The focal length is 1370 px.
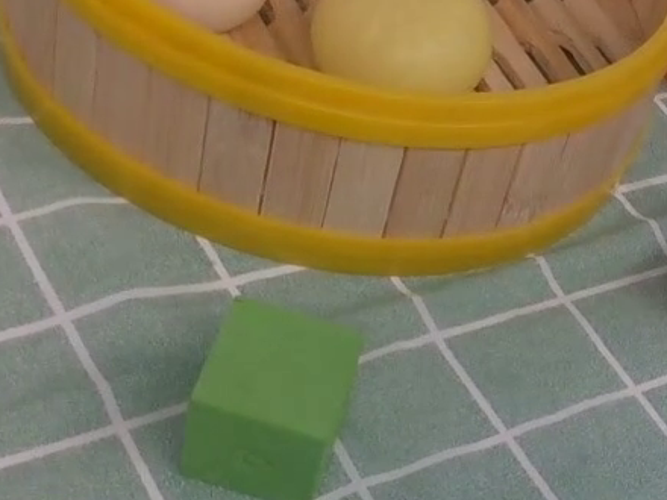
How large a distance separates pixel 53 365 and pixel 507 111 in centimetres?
13.9

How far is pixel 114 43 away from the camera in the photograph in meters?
0.383

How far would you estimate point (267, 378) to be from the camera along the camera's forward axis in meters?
0.333

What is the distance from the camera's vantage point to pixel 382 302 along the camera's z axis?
406 millimetres

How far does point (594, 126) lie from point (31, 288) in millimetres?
167

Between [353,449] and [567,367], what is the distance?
76mm

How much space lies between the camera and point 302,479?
339mm

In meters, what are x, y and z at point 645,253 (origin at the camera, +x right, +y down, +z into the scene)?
(0.103, 0.001, 0.447)

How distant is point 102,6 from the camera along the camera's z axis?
1.246 ft

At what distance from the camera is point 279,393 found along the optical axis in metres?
0.331

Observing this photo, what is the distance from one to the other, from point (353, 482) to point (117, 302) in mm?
83

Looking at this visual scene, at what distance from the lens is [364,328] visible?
39.8 cm

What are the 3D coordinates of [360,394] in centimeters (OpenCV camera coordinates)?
(0.7, 4.0, 38.0)

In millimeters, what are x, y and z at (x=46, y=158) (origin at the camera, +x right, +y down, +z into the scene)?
(-83, -26, 420)

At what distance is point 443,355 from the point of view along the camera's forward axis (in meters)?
0.396

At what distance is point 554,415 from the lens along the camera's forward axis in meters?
0.387

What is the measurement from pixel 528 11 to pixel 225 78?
155 millimetres

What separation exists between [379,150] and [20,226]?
4.04 inches
